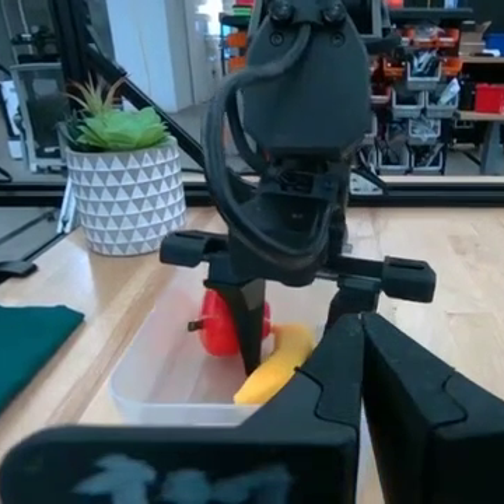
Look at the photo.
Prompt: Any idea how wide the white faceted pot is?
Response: 125 mm

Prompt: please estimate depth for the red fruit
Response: 354 mm

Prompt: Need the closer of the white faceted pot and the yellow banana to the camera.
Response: the yellow banana

